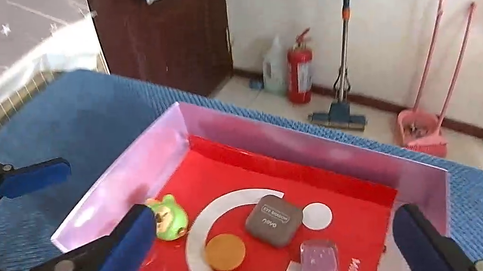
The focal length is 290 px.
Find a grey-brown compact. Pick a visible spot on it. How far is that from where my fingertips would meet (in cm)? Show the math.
Where the fingertips would meet: pixel (275, 203), depth ≈ 12.9 cm
Grey-brown compact: pixel (274, 220), depth ≈ 27.1 cm
Forward = object depth − fingertip depth = 27.1 − 12.9 = 14.2 cm
Right of the fingertips ≈ 0.0 cm
Down from the fingertips ≈ 5.7 cm
Total distance = √(forward² + right² + down²) = √(14.2² + 0.0² + 5.7²) = 15.3 cm
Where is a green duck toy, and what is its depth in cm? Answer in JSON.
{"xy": [169, 217], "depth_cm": 25.8}
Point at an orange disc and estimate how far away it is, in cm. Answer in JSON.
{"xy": [225, 252], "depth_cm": 24.8}
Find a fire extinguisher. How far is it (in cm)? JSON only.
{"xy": [300, 75], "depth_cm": 141.6}
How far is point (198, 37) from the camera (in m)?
1.32
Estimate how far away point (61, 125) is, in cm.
41.1
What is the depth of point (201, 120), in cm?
33.5
